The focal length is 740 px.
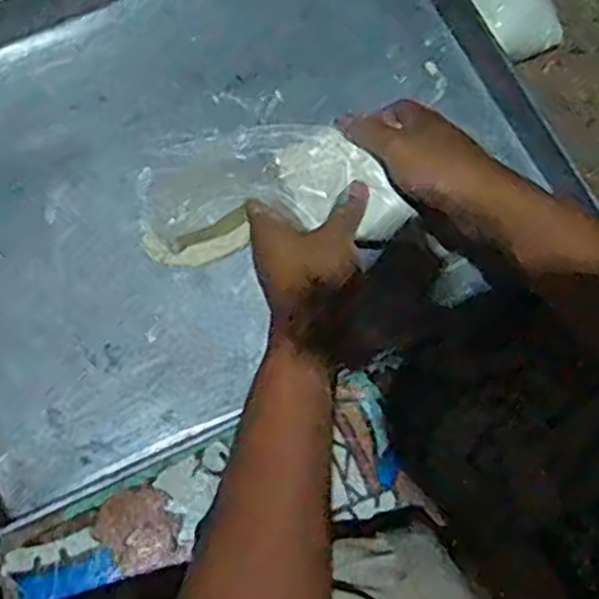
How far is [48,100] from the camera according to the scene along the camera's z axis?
0.651m

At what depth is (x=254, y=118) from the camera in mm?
647

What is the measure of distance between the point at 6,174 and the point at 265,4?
0.913 ft

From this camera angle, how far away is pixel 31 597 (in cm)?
51.1

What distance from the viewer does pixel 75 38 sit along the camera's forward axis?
2.175 ft

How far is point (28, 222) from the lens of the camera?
61.4 centimetres

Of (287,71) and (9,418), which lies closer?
(9,418)

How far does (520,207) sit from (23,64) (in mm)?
463

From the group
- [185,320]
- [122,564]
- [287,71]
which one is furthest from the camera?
[287,71]

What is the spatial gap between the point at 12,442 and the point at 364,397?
267mm

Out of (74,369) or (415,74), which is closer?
(74,369)

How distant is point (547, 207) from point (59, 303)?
0.384m

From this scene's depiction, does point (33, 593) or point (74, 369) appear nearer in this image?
point (33, 593)

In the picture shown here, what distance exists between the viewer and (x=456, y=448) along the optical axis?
56.8 cm

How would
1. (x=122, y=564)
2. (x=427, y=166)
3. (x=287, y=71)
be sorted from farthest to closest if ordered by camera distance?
(x=287, y=71)
(x=122, y=564)
(x=427, y=166)

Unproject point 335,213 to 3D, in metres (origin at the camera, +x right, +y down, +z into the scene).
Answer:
(0.025, -0.060, 0.515)

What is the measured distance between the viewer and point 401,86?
0.654 meters

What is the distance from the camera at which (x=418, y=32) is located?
2.182 ft

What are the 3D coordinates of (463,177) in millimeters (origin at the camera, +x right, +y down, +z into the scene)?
(105, -78, 466)

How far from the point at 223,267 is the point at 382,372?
0.151 meters

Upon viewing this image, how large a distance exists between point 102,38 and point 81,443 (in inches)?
14.17

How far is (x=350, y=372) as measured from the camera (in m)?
0.579

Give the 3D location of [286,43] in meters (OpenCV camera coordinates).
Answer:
(-0.012, -0.234, 0.662)
